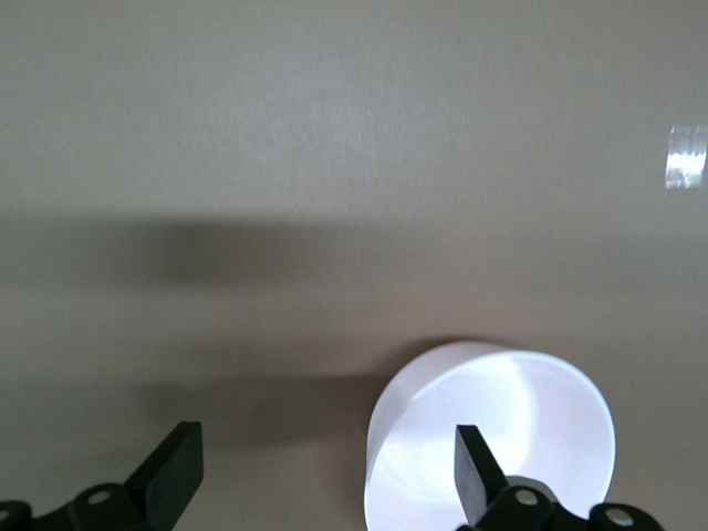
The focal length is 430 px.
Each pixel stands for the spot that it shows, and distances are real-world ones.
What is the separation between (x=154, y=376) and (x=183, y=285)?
1.76 inches

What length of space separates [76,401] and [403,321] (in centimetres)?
15.3

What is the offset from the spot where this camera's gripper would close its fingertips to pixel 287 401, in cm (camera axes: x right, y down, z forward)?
(-2.4, 0.2, 4.5)

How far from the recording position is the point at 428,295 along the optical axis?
0.695 feet

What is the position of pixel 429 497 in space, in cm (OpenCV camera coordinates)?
(3.9, 12.3, 23.0)

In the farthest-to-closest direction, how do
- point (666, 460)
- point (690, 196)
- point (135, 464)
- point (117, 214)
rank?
point (666, 460), point (690, 196), point (135, 464), point (117, 214)

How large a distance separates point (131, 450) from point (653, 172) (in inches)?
11.62

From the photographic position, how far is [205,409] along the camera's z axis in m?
0.202

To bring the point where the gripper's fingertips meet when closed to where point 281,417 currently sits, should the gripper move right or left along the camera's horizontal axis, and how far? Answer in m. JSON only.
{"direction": "left", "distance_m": 0.027}

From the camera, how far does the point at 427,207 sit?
0.203 metres

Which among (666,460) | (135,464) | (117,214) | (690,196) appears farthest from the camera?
(666,460)

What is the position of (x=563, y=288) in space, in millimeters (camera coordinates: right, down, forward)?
(109, 9, 226)

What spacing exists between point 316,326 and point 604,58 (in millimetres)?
190

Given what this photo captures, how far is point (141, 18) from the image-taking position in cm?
16.6

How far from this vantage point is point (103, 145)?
6.77 inches

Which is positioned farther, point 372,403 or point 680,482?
point 680,482

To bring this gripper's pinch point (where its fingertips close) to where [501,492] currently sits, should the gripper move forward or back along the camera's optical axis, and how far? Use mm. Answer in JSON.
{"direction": "back", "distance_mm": 56}

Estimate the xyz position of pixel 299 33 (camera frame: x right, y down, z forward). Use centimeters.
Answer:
(-2.4, -9.9, 17.8)

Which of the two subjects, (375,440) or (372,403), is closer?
(375,440)

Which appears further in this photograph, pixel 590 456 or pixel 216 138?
pixel 590 456

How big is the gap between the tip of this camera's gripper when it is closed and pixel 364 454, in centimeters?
6.9

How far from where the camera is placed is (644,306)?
23.9 centimetres

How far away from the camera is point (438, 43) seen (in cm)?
18.9

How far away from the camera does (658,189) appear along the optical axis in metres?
0.226

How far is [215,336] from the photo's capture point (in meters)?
0.196

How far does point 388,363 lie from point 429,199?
3.27 inches

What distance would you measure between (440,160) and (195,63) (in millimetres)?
113
